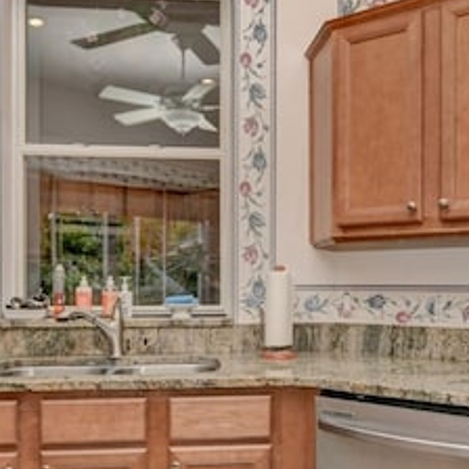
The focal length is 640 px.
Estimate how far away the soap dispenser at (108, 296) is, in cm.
248.2
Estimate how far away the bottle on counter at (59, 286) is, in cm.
255.5
